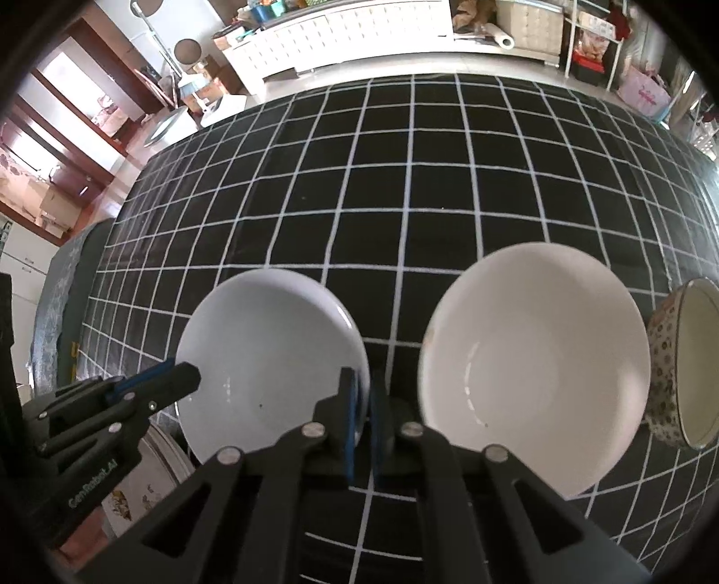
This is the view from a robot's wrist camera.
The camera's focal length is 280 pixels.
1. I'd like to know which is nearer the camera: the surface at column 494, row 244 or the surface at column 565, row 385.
The surface at column 565, row 385.
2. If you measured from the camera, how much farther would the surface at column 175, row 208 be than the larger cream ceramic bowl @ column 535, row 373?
About 5.3 inches.
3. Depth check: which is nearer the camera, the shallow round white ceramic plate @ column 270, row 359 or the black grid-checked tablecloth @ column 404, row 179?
The shallow round white ceramic plate.
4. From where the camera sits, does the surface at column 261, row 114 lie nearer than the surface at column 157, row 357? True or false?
False.
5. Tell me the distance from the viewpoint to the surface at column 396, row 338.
About 6.1 inches.
